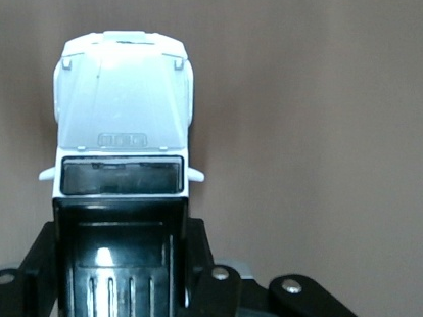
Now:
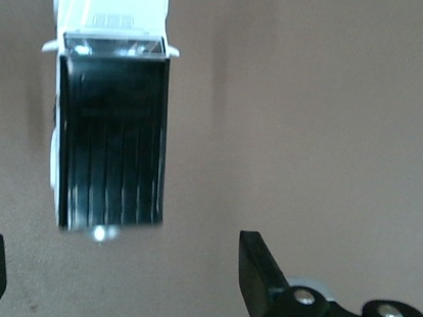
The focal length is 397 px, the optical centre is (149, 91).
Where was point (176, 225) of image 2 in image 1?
hidden
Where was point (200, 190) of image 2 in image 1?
[243, 261]
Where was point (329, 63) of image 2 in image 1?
[409, 108]
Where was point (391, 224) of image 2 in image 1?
out of view
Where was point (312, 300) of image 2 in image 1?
on the gripper
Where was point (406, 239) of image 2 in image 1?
out of view
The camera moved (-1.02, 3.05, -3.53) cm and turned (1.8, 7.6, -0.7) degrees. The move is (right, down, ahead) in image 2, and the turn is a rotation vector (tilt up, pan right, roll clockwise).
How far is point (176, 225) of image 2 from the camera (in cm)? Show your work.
Match in image 1: hidden, so can't triangulate
Estimated depth ≈ 22.1 cm
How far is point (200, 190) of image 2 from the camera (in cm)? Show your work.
Match in image 1: (243, 261)
Lens distortion: small
With the camera's turn undone = (243, 261) rotated by (-1.8, -7.6, 0.7) degrees = (188, 273)
Parallax in y = 273 - 190 = 83 px
Pixels from centre = 273 - 91 = 182 px
Depth = (focal length * move down - pixels from centre * move ahead) / parallax = (397 * 3.05 - 182 * (-3.53)) / 83 = (1210.85 - (-642.46)) / 83 = 1853.31 / 83 = 22.3 cm
